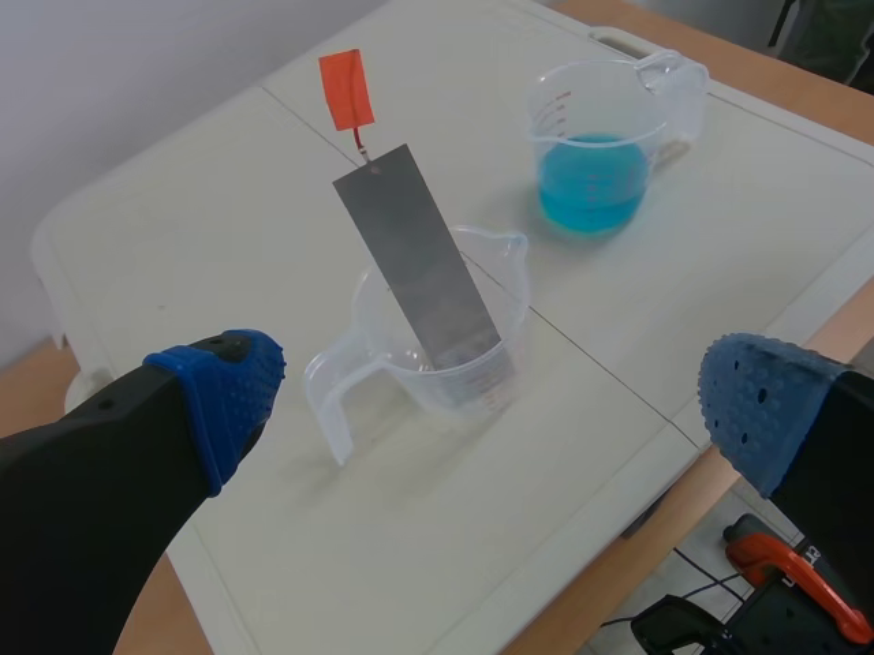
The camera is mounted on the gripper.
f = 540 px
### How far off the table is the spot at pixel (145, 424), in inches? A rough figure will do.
10 inches

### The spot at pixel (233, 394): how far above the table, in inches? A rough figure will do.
9 inches

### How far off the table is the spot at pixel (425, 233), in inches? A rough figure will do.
4 inches

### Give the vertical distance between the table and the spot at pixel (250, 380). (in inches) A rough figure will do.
9 inches

